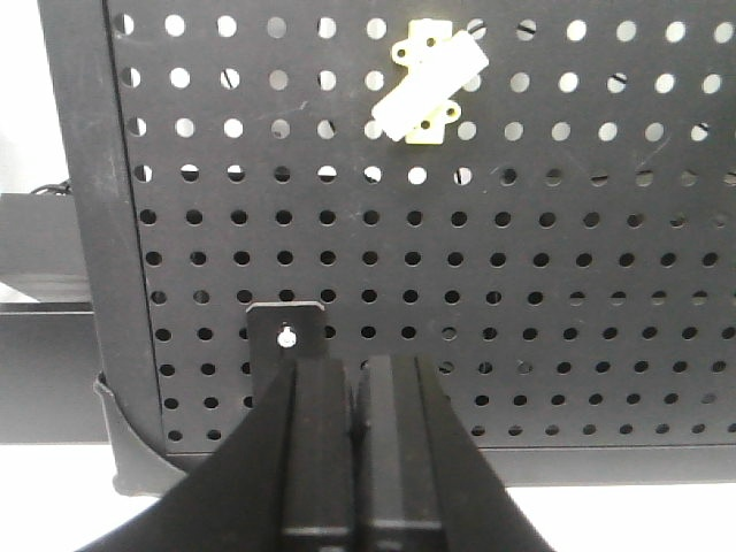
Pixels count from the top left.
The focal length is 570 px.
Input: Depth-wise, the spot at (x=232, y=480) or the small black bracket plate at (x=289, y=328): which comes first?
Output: spot at (x=232, y=480)
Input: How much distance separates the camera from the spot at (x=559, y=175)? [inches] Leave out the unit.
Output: 7.7
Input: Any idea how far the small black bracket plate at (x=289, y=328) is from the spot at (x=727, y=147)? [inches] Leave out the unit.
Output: 6.5
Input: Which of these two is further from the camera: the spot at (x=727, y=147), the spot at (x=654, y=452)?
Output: spot at (x=654, y=452)
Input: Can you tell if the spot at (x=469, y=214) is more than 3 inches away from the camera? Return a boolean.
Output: True
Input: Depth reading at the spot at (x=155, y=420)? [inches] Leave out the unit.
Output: 9.1
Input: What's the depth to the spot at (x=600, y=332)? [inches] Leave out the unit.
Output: 8.6
